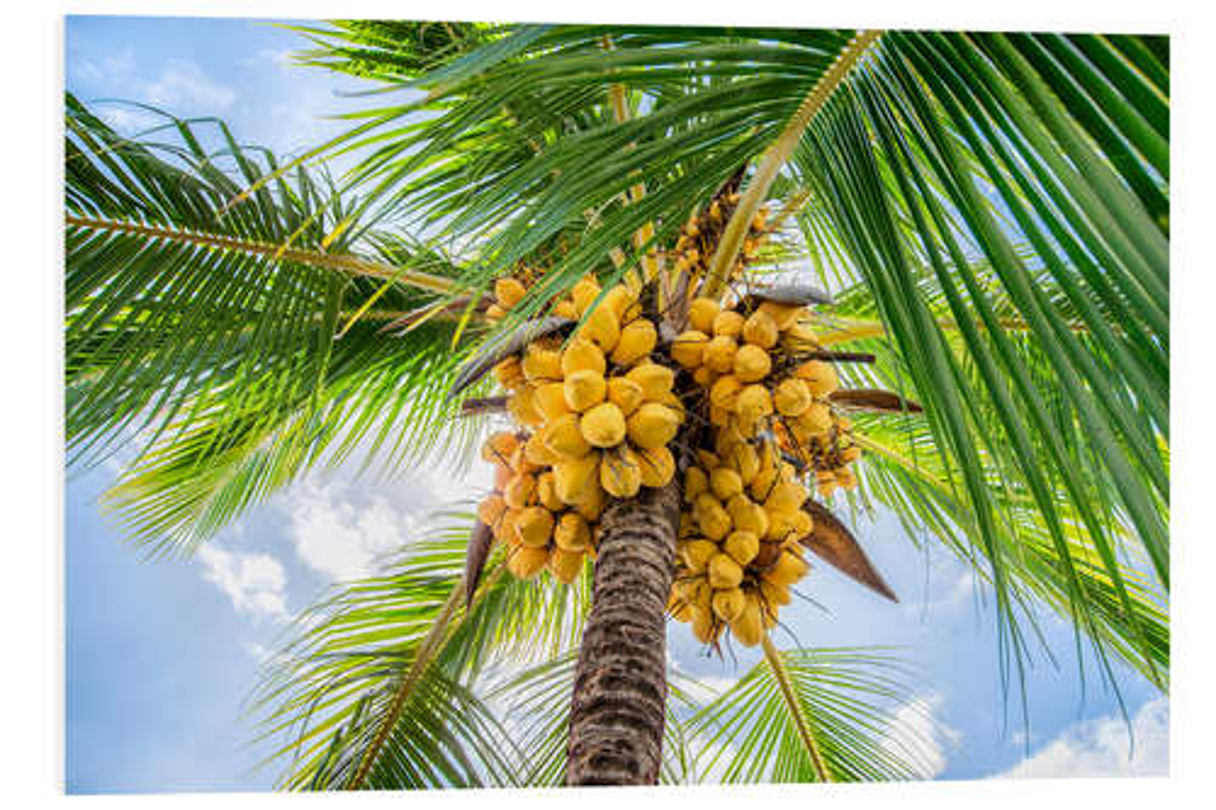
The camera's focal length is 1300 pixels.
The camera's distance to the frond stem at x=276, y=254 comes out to 15 ft.
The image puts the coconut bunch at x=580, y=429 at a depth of 12 ft.
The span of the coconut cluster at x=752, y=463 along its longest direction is 3 ft.
